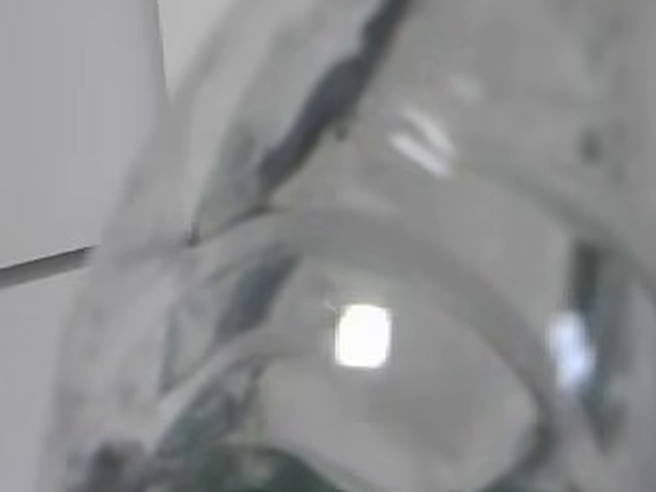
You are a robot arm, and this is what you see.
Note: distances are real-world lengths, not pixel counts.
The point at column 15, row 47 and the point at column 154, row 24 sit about 2 inches from each other.
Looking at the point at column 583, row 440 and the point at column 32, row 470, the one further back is the point at column 32, row 470.
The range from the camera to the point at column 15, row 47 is 14 inches.
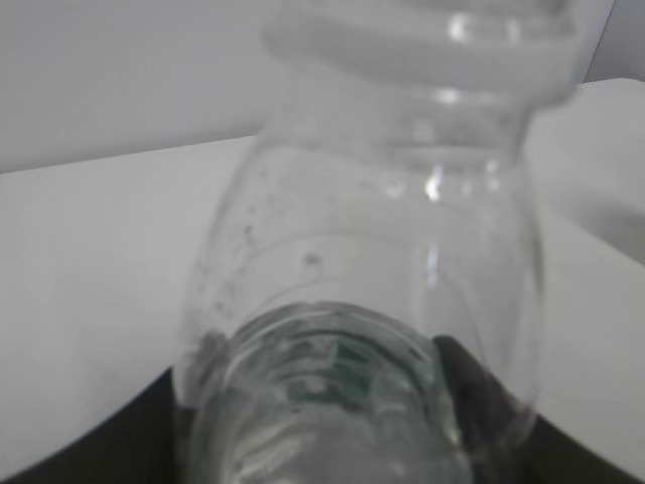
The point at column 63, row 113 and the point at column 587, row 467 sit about 14 inches from each other.
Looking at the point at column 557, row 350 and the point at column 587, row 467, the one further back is the point at column 557, row 350.
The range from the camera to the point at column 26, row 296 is 9 inches.
